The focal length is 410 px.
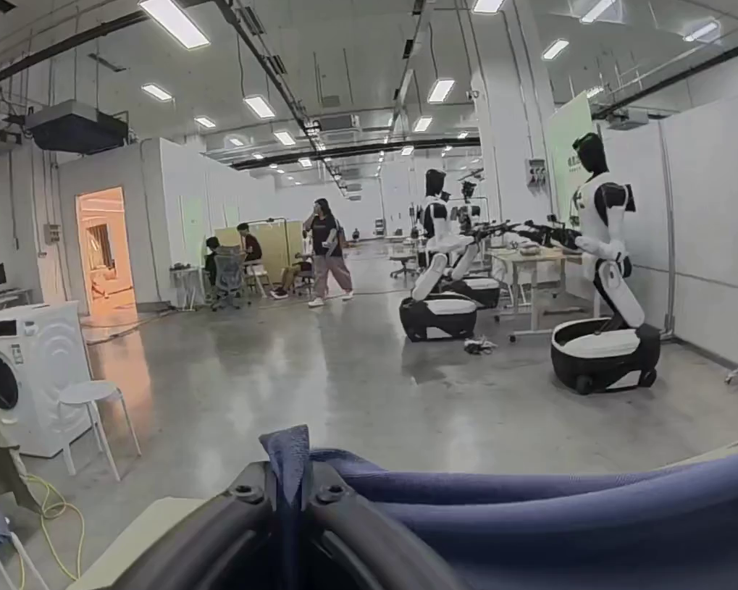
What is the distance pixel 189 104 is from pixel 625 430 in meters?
9.478

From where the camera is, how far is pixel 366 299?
641.0 cm

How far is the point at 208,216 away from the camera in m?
7.867

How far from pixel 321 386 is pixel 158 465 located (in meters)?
1.407

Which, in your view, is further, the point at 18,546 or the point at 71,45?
the point at 71,45

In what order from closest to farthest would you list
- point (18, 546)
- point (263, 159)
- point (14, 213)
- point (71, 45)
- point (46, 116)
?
1. point (18, 546)
2. point (71, 45)
3. point (46, 116)
4. point (14, 213)
5. point (263, 159)

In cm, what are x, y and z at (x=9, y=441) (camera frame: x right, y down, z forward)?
(-139.8, 60.9, 112.9)

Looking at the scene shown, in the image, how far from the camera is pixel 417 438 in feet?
7.063

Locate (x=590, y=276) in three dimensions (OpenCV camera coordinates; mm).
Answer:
(1437, -110, 2444)

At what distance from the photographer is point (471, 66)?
19.266 feet

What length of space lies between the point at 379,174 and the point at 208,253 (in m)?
3.887

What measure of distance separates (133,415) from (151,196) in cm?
519.3

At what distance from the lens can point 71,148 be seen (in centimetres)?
548.4

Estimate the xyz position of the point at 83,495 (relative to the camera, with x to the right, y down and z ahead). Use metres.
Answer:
(-1.303, 0.979, 1.467)

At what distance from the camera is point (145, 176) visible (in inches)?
248.90

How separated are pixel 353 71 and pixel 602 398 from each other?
27.965 ft

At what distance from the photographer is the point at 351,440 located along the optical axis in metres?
2.175

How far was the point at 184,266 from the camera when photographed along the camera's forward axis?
264.66 inches

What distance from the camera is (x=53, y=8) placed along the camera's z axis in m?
3.962

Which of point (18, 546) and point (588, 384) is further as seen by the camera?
point (588, 384)

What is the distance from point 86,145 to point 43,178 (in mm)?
1150

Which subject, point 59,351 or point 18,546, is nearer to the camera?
point 18,546

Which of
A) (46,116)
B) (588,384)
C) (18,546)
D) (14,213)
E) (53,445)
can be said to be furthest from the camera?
(14,213)
